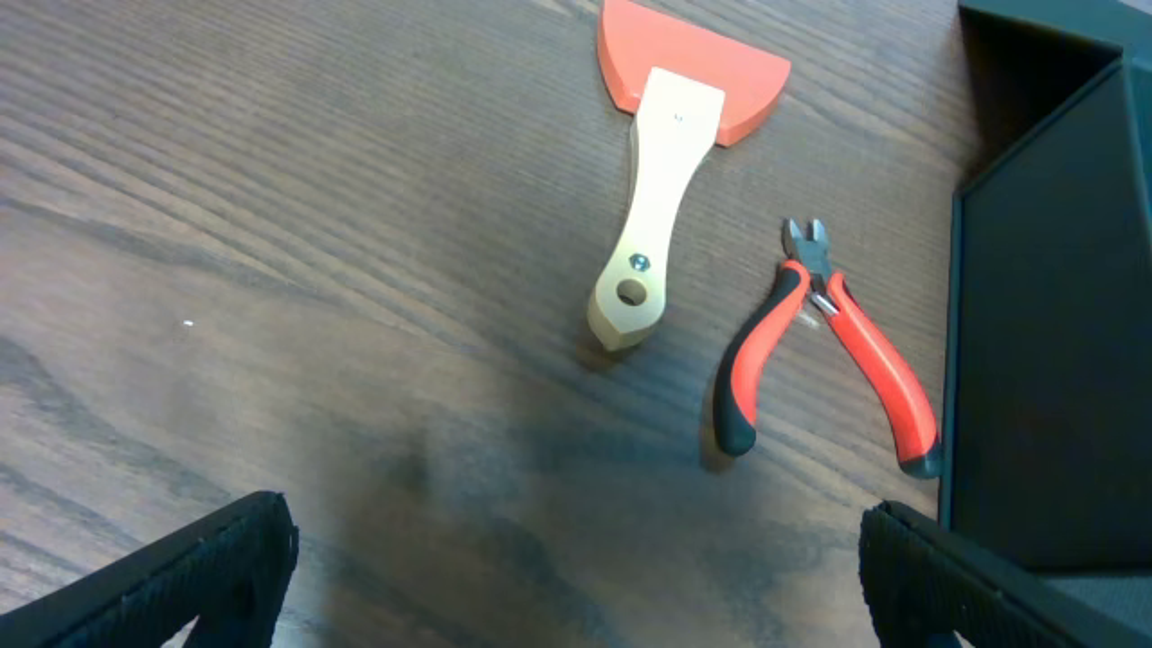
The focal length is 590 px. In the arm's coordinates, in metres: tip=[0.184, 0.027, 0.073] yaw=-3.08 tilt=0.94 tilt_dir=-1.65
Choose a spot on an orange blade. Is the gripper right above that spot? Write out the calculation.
Orange blade: pixel (650, 42)
Spot straight below the gripper: (522, 573)
Error right in the picture ≈ 0.045 m
Error up in the picture ≈ 0.223 m
Picture right, in the arm's axes = (cos(yaw), sin(yaw)) = (cos(-3.08), sin(-3.08)) = (-0.998, -0.062)
Picture up, in the arm's axes = (-sin(yaw), cos(yaw)) = (0.062, -0.998)
Move = error right × picture right + error up × picture up = 0.045 × (-0.998, -0.062) + 0.223 × (0.062, -0.998) = (-0.031, -0.225) m
Target = tip + move = (0.184, 0.027) + (-0.031, -0.225) = (0.153, -0.198) m
Distance to move = √((-0.031)² + (-0.225)²) = 0.227 m
Lined up (within 0.02 m)? 0.227 ≥ 0.02, so no
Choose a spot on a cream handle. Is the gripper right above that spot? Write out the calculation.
Cream handle: pixel (681, 105)
Spot straight below the gripper: (522, 573)
Error right in the picture ≈ 0.054 m
Error up in the picture ≈ 0.179 m
Picture right, in the arm's axes = (cos(yaw), sin(yaw)) = (cos(-3.08), sin(-3.08)) = (-0.998, -0.062)
Picture up, in the arm's axes = (-sin(yaw), cos(yaw)) = (0.062, -0.998)
Move = error right × picture right + error up × picture up = 0.054 × (-0.998, -0.062) + 0.179 × (0.062, -0.998) = (-0.043, -0.182) m
Target = tip + move = (0.184, 0.027) + (-0.043, -0.182) = (0.141, -0.155) m
Distance to move = √((-0.043)² + (-0.182)²) = 0.187 m
Lined up (within 0.02 m)? 0.187 ≥ 0.02, so no
